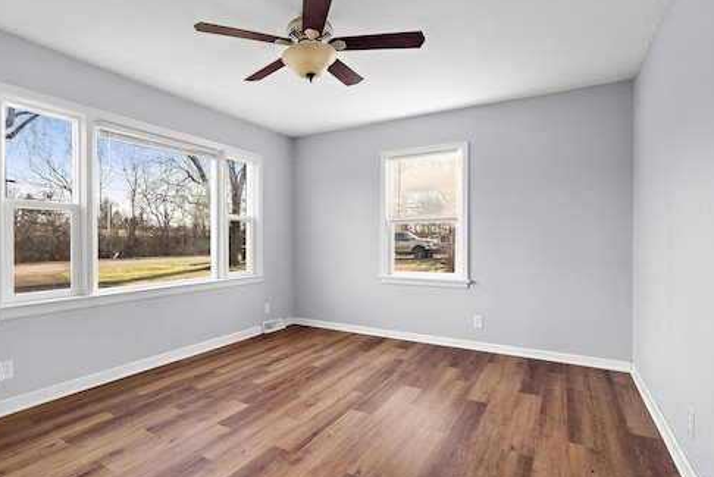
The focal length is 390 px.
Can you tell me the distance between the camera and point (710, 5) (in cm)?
191

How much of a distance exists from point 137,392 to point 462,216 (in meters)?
3.57

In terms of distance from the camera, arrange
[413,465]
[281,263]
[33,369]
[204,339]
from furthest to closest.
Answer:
[281,263] → [204,339] → [33,369] → [413,465]

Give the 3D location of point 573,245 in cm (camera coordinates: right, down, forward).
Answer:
(203, 7, 403)

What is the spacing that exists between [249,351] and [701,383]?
11.4 feet

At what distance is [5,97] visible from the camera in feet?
7.97

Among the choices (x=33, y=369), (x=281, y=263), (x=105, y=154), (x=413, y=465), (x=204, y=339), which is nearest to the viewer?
(x=413, y=465)

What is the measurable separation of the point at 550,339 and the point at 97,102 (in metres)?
4.69

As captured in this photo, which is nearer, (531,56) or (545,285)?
(531,56)

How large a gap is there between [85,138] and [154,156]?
0.73 m

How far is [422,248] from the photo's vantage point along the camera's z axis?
15.7ft

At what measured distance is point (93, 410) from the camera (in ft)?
8.46

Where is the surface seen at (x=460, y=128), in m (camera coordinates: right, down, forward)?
(1.11, -1.22, 4.48)

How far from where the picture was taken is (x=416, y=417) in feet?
9.05

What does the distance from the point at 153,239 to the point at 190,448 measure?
214 centimetres

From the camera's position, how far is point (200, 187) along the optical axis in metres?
4.14

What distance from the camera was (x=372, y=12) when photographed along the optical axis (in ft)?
8.03

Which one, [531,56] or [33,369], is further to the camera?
[531,56]

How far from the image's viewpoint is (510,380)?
3530mm

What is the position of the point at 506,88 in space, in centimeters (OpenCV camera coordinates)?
(138, -143, 392)

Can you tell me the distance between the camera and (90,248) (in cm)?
297

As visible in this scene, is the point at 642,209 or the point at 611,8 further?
the point at 642,209

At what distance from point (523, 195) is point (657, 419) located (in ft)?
7.05
